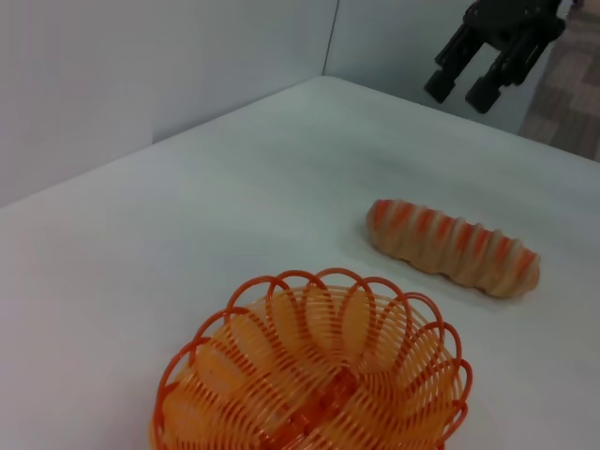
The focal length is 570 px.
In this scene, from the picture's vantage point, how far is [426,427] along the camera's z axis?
0.287 metres

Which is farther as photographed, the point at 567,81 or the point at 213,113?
the point at 567,81

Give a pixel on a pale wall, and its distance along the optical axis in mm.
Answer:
(142,66), 504 mm

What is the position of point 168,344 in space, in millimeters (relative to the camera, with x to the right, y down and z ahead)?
(-75, 70, 343)

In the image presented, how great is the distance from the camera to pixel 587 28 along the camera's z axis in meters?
3.924

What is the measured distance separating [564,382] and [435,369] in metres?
0.111

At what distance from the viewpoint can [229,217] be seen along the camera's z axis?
1.558 ft

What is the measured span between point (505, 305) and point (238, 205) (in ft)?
0.753

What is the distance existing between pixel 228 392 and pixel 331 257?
17.6 cm

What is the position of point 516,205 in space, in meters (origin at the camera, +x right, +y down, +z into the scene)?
(0.226, -0.023, 0.583)

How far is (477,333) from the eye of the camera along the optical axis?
401 millimetres

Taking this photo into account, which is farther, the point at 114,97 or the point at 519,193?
the point at 519,193

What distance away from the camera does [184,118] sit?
1.949ft

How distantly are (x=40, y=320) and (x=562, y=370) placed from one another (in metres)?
0.332

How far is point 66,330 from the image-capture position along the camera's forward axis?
1.114ft

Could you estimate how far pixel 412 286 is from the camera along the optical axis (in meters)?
0.434

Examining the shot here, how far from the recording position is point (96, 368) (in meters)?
0.319

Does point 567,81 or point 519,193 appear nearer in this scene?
point 519,193
